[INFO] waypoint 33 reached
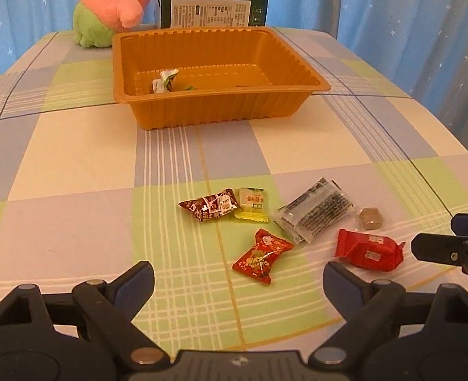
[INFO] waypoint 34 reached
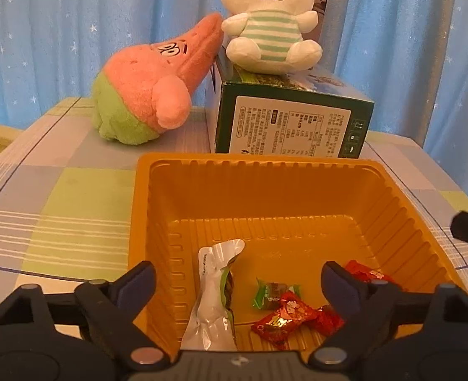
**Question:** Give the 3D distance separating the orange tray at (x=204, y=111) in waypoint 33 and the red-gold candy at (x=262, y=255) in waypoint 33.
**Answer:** 0.201 meters

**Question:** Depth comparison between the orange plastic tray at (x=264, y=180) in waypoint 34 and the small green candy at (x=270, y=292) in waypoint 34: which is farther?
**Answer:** the orange plastic tray

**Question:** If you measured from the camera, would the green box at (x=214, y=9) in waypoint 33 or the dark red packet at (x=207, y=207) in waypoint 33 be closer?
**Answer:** the dark red packet

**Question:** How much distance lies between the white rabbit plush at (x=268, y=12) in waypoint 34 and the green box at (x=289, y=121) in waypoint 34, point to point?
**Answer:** 0.139 meters

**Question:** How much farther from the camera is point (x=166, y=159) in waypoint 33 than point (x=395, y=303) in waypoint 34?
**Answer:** 0.259 meters

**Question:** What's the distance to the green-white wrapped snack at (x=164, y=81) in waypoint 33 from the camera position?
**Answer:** 0.401 meters

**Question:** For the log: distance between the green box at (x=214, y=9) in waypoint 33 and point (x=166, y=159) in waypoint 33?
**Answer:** 0.348 meters

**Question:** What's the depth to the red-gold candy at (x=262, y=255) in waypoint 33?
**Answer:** 0.247 meters

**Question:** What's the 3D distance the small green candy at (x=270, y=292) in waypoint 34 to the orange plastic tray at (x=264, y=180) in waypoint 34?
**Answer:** 0.117 meters

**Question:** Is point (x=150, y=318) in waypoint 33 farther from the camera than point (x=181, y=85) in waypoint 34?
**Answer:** no

